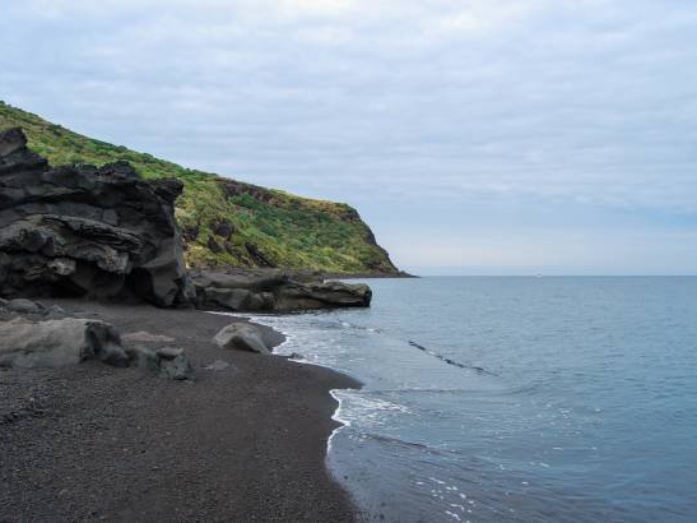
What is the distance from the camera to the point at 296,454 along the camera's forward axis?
32.9 feet

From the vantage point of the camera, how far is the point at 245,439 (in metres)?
10.3

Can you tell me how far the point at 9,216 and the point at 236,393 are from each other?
67.7 ft

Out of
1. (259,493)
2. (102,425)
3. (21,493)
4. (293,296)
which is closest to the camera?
(21,493)

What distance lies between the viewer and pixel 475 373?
72.4ft

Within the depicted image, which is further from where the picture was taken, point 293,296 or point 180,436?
point 293,296

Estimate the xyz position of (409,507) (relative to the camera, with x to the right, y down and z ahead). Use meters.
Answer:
(0.87, 3.50, 8.50)

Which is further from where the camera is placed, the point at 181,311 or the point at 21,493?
the point at 181,311

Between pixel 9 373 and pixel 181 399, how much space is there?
10.6ft

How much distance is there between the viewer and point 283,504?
7.82 meters

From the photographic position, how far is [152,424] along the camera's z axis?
10.0 meters

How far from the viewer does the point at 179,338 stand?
1982cm

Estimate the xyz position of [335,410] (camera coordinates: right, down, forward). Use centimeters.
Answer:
(-31, 355, 1419)

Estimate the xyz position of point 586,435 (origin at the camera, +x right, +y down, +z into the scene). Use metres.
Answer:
(5.35, 3.91, 13.41)

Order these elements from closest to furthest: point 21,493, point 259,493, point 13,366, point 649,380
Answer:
point 21,493 → point 259,493 → point 13,366 → point 649,380

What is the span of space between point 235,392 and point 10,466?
6383mm

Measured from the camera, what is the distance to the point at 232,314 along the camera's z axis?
1563 inches

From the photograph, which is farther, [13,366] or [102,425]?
[13,366]

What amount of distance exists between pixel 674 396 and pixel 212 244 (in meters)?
64.0

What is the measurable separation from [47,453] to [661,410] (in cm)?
1533

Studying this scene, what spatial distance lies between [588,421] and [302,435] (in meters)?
7.69

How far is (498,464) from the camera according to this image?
10.8 m

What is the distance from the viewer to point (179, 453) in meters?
8.91
